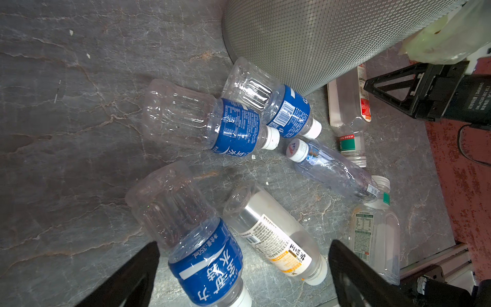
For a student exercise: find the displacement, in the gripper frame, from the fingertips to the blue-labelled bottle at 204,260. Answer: Left by 3.2 centimetres / down by 5.9 centimetres / forward by 3.4 centimetres
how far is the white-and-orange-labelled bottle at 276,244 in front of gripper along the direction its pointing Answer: 6.8 centimetres
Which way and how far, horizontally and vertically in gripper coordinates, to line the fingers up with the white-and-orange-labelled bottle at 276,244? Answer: Right by 3.9 centimetres / down by 8.6 centimetres
